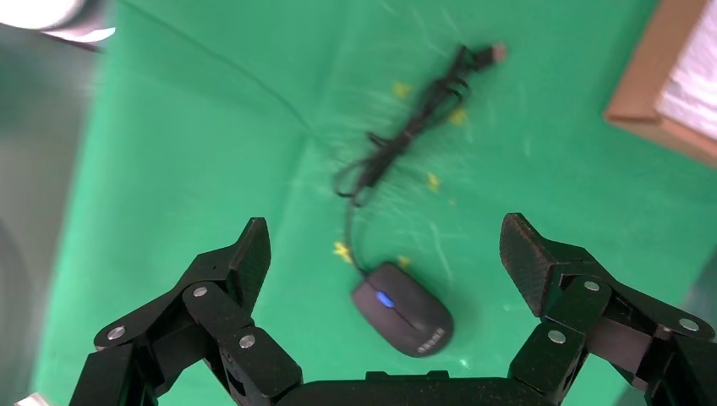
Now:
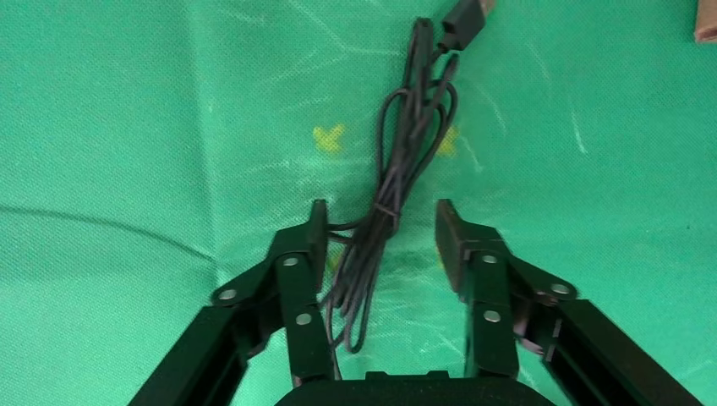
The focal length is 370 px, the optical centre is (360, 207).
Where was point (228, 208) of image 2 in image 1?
[333, 104]
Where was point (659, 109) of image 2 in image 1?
[573, 148]
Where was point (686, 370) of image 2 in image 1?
hidden
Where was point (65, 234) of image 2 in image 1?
[240, 81]
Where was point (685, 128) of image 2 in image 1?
[582, 164]
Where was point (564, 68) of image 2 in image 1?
[533, 104]
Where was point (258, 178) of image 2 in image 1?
[355, 95]
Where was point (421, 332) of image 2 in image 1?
[403, 220]
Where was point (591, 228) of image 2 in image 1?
[515, 200]
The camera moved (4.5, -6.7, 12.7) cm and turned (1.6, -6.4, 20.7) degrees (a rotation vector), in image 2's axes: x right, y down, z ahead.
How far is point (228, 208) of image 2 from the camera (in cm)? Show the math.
Match in image 1: (333, 104)
Lens distortion: small
Corrected for the turn = (333, 104) rotated by (-1.6, 6.4, -20.7) degrees = (341, 124)
Disparity in x = 341 - 228 = 113 px
Pixels from centre = 341 - 360 = -19 px
Depth = (focal length * move right - pixels from centre * move ahead) / disparity = (370 * 4.5 - (-19) * 12.7) / 113 = (1665 - (-241.3)) / 113 = 1906.3 / 113 = 16.9 cm
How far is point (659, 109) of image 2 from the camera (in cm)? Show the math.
Match in image 1: (573, 148)
Lens distortion: small
Corrected for the turn = (573, 148) rotated by (-1.6, 6.4, -20.7) degrees = (593, 71)
Disparity in x = 593 - 659 = -66 px
Pixels from centre = 593 - 360 = 233 px
Depth = (focal length * move right - pixels from centre * move ahead) / disparity = (370 * 4.5 - 233 * 12.7) / (-66) = (1665 - 2959.1) / (-66) = -1294.1 / (-66) = 19.6 cm
